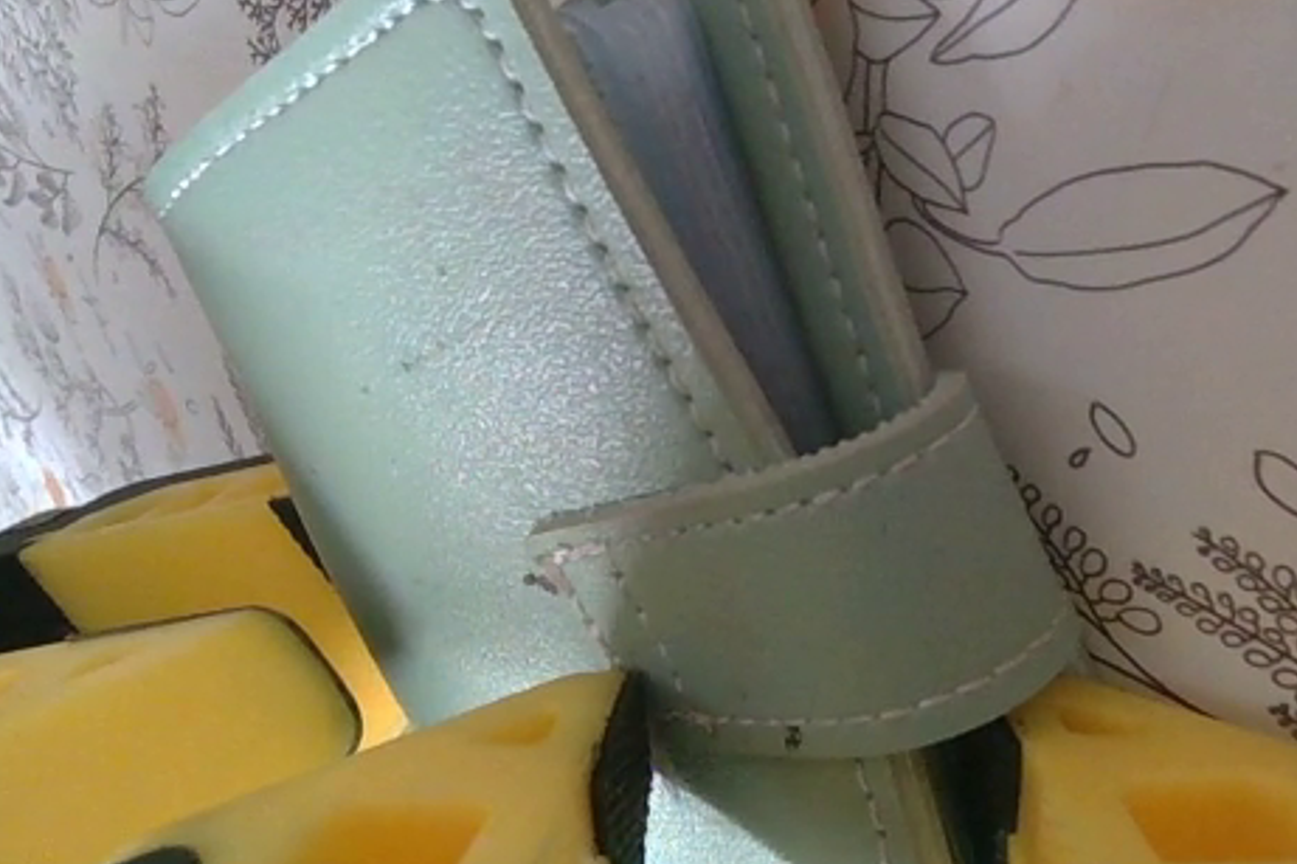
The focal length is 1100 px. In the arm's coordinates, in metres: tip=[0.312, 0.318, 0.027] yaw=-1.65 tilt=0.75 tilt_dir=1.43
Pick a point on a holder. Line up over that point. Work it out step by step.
Holder: at (423, 330)
Where the gripper would land: (807, 716)
Offset right in the image ≈ -0.028 m
Offset up in the image ≈ 0.033 m
Image right, in the arm's axes = (cos(yaw), sin(yaw)) = (cos(-1.65), sin(-1.65)) = (-0.079, -0.997)
Image up, in the arm's axes = (-sin(yaw), cos(yaw)) = (0.997, -0.079)
Move = offset right · image right + offset up · image up = -0.028 · (-0.079, -0.997) + 0.033 · (0.997, -0.079) = (0.035, 0.025) m
Target = tip + move = (0.312, 0.318) + (0.035, 0.025) = (0.347, 0.343) m
Distance to move = √(0.035² + 0.025²) = 0.043 m
Lined up already (within 0.02 m)? 0.043 ≥ 0.02, so no
